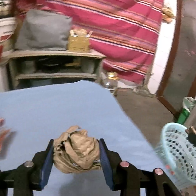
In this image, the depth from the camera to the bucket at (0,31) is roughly 633 millimetres.
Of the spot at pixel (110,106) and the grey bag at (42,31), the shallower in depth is the spot at pixel (110,106).
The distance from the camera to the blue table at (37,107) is 330 millimetres.
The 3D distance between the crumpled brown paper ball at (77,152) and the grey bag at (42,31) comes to 955 millimetres.
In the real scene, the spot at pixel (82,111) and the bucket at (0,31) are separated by 1004 millimetres, point to point.
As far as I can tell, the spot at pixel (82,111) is 359 millimetres from the camera.
